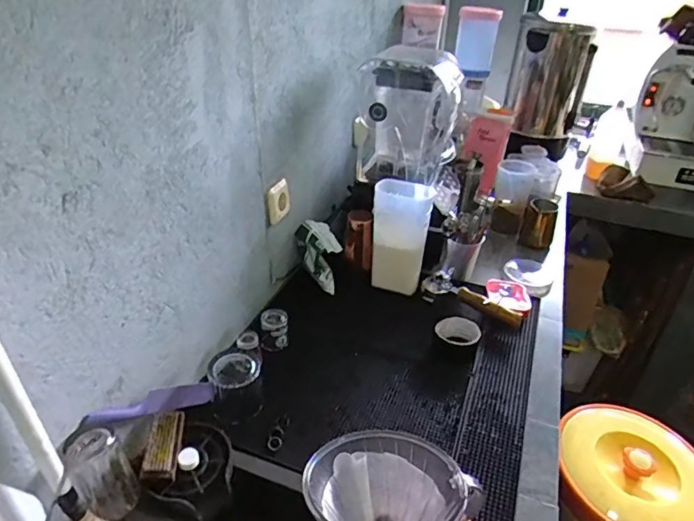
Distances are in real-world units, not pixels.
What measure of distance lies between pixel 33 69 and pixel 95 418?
420mm

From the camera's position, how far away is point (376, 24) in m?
1.258

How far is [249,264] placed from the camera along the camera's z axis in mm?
947

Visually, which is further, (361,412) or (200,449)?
(361,412)

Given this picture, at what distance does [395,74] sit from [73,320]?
2.611 ft

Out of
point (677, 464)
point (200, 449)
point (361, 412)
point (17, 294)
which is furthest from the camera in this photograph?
point (677, 464)

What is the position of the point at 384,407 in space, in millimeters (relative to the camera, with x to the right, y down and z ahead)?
(63, 247, 823)

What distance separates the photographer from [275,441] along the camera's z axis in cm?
76.0

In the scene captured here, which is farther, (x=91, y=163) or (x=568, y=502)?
(x=568, y=502)

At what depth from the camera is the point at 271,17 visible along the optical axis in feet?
2.662

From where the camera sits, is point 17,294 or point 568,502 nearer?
point 17,294

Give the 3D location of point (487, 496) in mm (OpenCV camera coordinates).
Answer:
(204, 342, 709)

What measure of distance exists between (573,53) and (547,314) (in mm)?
962

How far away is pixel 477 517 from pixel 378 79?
80.8cm

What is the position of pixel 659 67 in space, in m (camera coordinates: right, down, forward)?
(0.989, -0.609, 1.548)

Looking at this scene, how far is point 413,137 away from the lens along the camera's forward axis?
107.5cm

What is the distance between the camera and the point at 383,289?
1.118 m

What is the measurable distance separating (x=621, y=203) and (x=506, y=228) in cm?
44.5

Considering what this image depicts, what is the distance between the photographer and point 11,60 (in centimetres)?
43.7

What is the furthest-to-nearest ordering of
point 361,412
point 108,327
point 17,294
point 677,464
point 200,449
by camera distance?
point 677,464
point 361,412
point 200,449
point 108,327
point 17,294

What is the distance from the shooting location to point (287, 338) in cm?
92.0

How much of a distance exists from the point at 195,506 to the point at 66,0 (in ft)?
2.030

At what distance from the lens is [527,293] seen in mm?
1113
